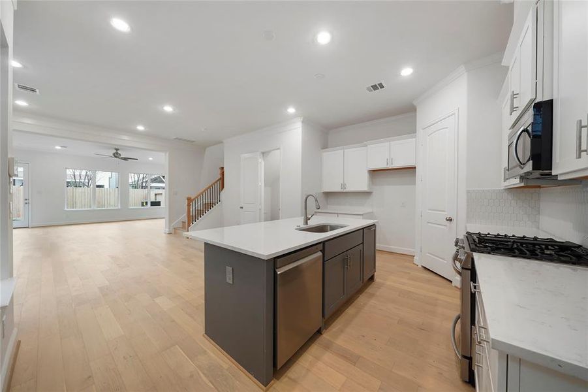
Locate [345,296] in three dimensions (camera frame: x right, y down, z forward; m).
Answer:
(0.55, 1.07, 2.26)

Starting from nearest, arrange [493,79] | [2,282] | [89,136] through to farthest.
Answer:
[2,282] → [493,79] → [89,136]

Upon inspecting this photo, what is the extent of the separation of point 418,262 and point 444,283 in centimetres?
72

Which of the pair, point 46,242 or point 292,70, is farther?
point 46,242

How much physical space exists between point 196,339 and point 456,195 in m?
3.45

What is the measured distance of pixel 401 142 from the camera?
403cm

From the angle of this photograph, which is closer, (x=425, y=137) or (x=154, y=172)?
(x=425, y=137)

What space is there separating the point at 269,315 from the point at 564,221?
2.29 m

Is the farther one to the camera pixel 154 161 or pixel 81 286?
pixel 154 161

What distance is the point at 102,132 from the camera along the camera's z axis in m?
5.41

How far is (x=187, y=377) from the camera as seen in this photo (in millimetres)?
1452

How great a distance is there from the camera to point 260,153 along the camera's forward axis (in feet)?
18.2

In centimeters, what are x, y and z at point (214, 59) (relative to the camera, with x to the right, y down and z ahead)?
(-100, -170, 266)

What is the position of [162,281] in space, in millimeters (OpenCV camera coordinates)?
(-1888, 1220, 3045)

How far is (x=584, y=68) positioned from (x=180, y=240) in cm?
672

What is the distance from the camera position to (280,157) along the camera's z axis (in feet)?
16.5

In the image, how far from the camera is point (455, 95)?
295 centimetres

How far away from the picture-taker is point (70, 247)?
487 cm

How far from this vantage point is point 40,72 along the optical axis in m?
2.89

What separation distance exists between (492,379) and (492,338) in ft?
1.00

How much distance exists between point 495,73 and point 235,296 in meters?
3.78

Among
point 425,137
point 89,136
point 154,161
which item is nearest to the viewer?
point 425,137

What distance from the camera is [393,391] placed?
1.36 metres
